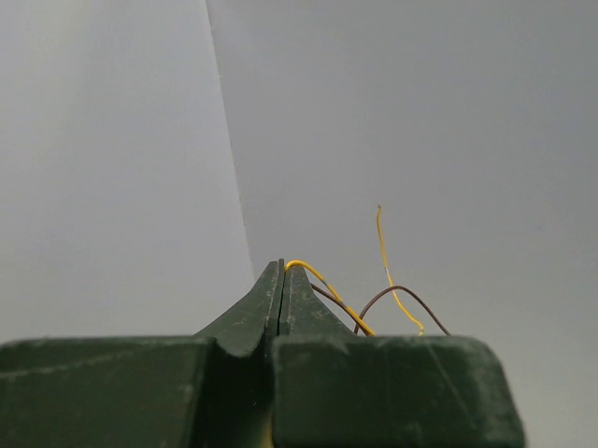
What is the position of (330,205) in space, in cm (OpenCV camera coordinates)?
(4.9, -4.1, 63.5)

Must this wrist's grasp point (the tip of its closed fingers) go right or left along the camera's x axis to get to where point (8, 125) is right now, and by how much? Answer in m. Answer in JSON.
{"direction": "left", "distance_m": 0.267}

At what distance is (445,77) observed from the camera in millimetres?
505

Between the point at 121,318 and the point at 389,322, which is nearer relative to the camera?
the point at 121,318

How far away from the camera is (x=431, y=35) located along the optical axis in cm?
49.0

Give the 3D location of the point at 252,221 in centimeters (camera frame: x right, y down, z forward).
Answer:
(-9.3, -1.4, 69.9)

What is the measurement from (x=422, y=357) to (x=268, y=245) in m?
0.68

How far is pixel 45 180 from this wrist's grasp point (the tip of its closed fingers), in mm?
341

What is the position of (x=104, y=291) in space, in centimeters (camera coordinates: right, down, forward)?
(-22.8, 7.2, 41.9)

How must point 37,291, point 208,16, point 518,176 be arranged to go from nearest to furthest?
1. point 37,291
2. point 518,176
3. point 208,16

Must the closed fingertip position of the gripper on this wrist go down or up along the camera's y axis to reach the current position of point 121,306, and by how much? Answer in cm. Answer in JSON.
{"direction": "down", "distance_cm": 7.6}

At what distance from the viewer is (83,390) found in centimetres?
3.1

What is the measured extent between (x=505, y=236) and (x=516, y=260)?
0.05m

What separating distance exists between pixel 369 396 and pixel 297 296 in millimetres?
74

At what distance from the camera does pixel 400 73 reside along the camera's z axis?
52.0 centimetres

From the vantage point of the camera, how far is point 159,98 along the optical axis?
507 millimetres

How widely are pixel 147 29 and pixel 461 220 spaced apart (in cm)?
53.5

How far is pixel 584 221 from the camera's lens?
52.2cm

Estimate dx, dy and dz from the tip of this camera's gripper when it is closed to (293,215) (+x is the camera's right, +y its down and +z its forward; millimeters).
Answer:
(-8, -42, 517)

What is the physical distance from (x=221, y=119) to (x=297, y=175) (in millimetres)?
168

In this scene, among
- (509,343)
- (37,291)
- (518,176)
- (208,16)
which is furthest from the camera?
(509,343)

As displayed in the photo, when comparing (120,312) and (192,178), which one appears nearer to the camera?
(120,312)

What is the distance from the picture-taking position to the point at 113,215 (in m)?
0.44

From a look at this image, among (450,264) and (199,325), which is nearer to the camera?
(199,325)

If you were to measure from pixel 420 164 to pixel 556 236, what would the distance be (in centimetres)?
22.9

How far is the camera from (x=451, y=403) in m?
0.03

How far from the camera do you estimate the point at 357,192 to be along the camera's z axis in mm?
610
